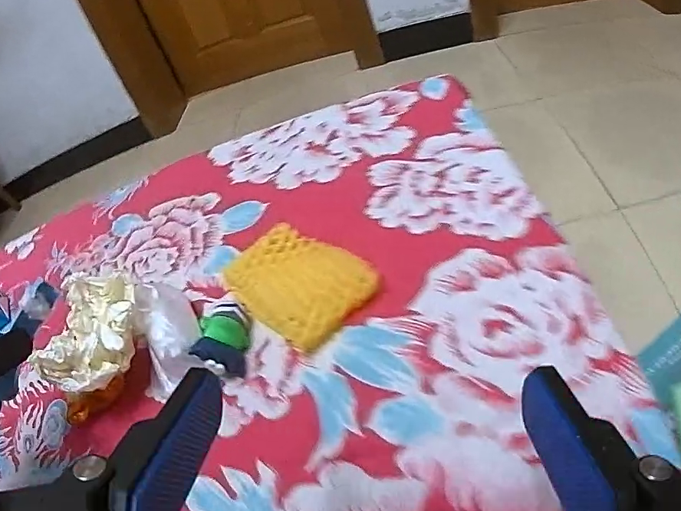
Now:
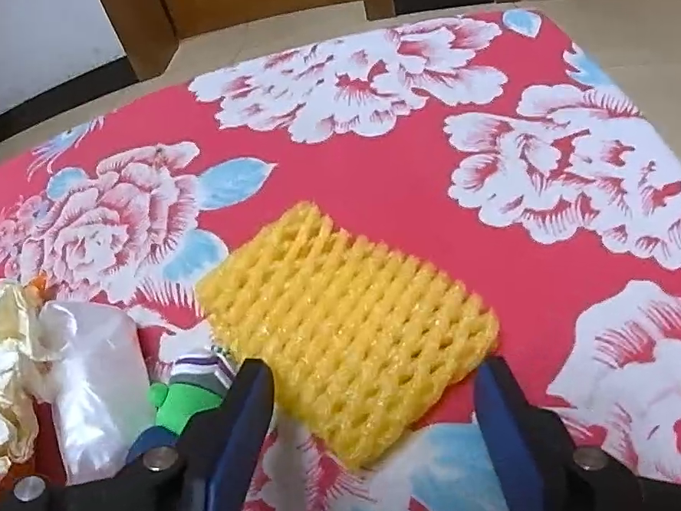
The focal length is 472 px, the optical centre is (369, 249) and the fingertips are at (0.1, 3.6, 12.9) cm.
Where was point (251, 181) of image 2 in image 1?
[253, 215]
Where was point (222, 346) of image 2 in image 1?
[238, 299]
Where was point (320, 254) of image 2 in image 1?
[290, 249]
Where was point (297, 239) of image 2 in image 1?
[278, 242]
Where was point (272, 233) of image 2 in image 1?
[264, 241]
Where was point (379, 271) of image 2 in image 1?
[321, 256]
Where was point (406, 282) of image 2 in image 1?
[335, 260]
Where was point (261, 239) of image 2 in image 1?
[257, 245]
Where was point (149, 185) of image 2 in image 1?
[188, 222]
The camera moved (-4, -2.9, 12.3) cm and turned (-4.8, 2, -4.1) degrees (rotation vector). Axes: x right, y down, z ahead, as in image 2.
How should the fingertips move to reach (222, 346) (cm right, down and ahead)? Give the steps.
In image 1: (238, 299)
Lens distortion: small
Without the rotation = (238, 299) rotated by (4.8, -2, 4.1) degrees = (219, 249)
Disparity in y = 249 - 346 = -97 px
Pixels from centre = 249 - 249 = 0 px
Depth = (focal length * move down - pixels from centre * move ahead) / disparity = (472 * (-2.9) - 0 * 12.3) / (-97) = (-1368.8 - 0) / (-97) = -1368.8 / (-97) = 14.1 cm
Right of the camera ≈ -4.6 cm
Down from the camera ≈ 3.0 cm
From the fingertips = (right, down, depth) - fingertips = (-4.6, 3.0, 14.1) - (0.1, 3.6, 12.9) = (-4.7, -0.6, 1.2) cm
Between the fingers? maybe
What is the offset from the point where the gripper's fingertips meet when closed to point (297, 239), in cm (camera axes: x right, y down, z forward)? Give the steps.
In image 1: (278, 242)
Lens distortion: small
Without the rotation = (278, 242) rotated by (4.8, -2, 4.1) degrees = (262, 195)
Disparity in y = 195 - 239 = -44 px
Pixels from centre = 195 - 249 = -54 px
Depth = (focal length * move down - pixels from centre * move ahead) / disparity = (472 * (-2.9) - (-54) * 12.3) / (-44) = (-1368.8 - (-664.2)) / (-44) = -704.6 / (-44) = 16.0 cm
Right of the camera = (x - centre x) * depth / focal length = (297 - 369) * 16.0 / 472 = -2.4 cm
Down from the camera = (y - centre y) * depth / focal length = (239 - 249) * 16.0 / 472 = -0.3 cm
From the fingertips = (right, down, depth) - fingertips = (-2.4, -0.3, 16.0) - (0.1, 3.6, 12.9) = (-2.5, -3.9, 3.1) cm
Between the fingers? no
